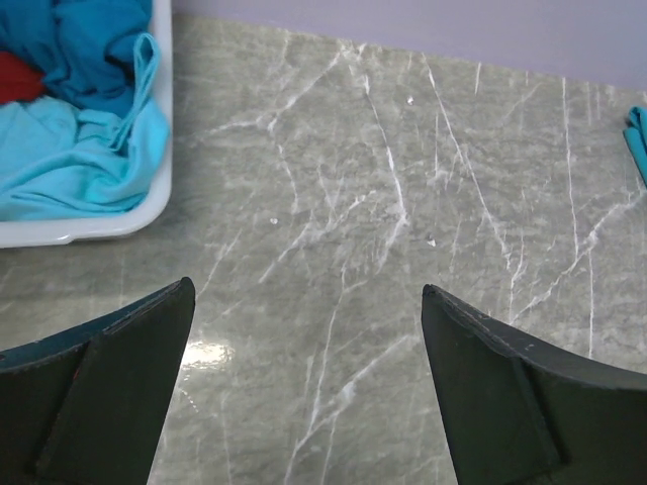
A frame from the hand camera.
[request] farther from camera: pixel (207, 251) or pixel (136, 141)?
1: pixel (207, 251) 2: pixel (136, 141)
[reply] 1
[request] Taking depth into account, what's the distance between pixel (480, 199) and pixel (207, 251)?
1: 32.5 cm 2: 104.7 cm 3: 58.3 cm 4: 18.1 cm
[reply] 1
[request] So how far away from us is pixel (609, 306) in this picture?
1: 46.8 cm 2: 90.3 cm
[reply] 1
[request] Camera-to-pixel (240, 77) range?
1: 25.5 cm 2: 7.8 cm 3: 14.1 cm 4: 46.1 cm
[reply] 4
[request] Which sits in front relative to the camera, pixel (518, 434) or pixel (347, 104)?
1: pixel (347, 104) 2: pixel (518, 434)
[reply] 2
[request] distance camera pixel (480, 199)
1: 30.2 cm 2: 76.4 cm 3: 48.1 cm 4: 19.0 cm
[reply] 3
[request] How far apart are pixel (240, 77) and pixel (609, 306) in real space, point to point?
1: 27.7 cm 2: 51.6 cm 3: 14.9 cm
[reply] 2
